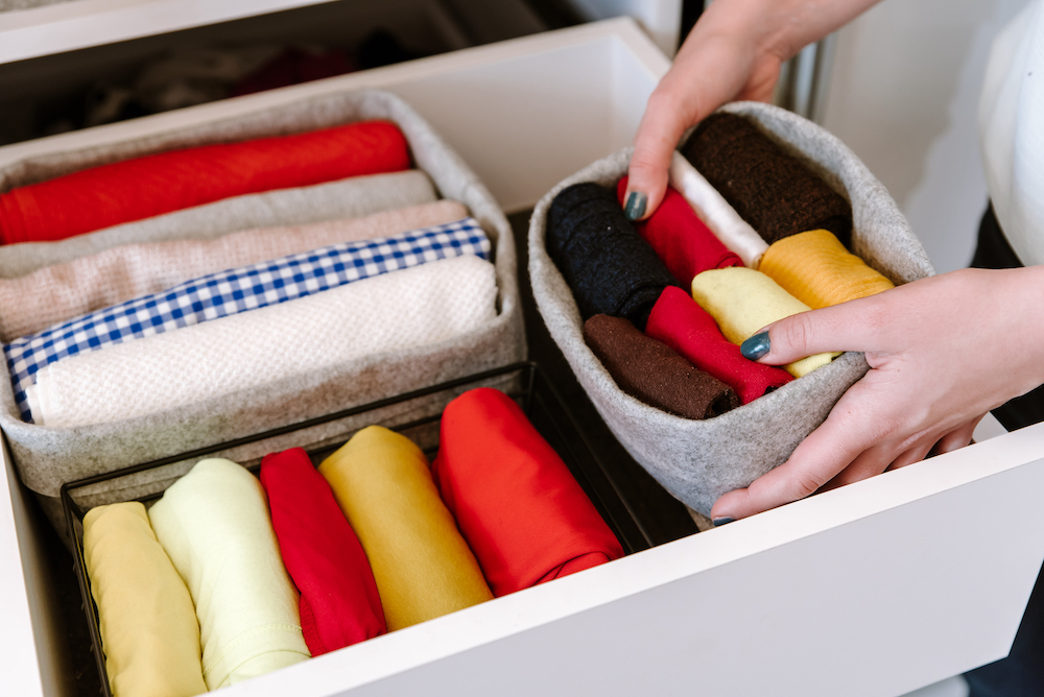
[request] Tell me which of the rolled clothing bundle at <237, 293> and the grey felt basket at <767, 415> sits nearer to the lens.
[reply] the grey felt basket
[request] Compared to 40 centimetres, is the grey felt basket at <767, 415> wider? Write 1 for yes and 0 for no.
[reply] 0
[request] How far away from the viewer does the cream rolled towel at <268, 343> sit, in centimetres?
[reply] 64.8 centimetres
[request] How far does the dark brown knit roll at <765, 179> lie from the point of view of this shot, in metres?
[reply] 0.665 metres
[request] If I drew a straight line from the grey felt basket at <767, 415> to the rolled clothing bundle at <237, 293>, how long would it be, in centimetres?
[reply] 28.4 centimetres
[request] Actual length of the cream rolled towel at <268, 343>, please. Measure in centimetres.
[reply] 24.1 centimetres
